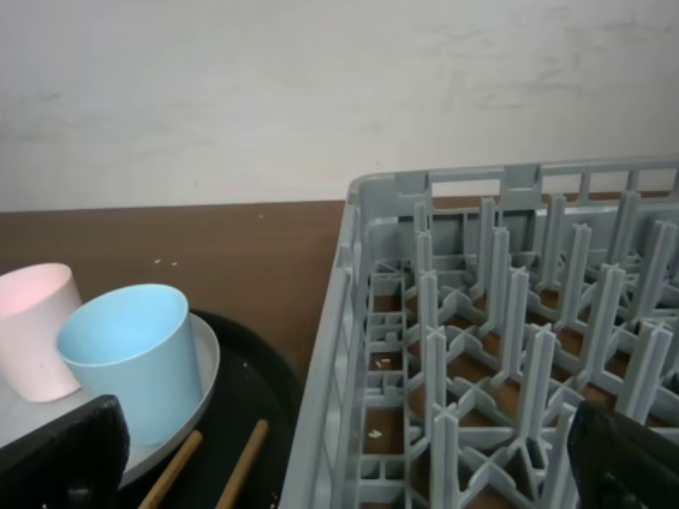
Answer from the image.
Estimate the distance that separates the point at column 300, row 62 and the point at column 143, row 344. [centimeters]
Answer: 39.3cm.
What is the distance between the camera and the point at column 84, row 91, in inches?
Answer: 24.5in.
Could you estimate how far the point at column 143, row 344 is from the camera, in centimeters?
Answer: 31.6cm.
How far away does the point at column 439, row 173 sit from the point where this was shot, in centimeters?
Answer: 41.4cm.
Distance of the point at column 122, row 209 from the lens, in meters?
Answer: 0.701m.
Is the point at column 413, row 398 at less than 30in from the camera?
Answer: Yep.
